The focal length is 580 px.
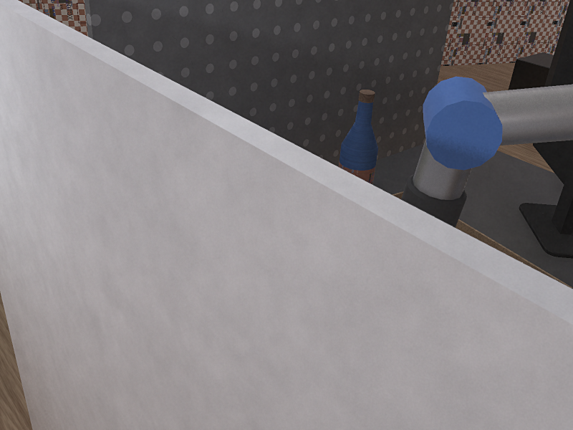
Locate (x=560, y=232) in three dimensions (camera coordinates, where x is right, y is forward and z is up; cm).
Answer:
(60.5, 128.3, -3.9)

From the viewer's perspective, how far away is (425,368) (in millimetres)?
260

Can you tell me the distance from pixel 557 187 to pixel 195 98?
54.02 inches

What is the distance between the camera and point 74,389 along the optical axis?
80.3 centimetres

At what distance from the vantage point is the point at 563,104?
0.498m

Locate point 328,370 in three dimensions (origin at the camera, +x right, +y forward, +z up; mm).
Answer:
(23, 319, -86)

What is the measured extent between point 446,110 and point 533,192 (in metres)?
1.096

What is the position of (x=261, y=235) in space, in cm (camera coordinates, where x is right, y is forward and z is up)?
(-1.4, 33.0, -1.2)

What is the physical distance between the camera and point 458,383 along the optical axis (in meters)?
0.248

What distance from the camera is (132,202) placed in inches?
17.99

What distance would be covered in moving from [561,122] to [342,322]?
32.0cm

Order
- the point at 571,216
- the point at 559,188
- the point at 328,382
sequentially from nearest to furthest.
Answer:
the point at 328,382, the point at 571,216, the point at 559,188

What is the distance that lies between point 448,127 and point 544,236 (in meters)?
0.883

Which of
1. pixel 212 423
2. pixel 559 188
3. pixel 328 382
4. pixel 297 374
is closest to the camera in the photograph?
pixel 328 382

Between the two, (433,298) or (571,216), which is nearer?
(433,298)

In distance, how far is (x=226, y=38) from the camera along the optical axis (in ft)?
3.981

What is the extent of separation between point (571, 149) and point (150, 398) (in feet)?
3.719

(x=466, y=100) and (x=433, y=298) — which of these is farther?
(x=466, y=100)

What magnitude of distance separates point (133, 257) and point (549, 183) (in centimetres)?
132.8

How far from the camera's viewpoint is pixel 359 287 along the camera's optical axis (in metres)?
0.278

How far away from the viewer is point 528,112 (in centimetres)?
50.2

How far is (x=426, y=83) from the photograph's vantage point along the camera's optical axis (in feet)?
5.778
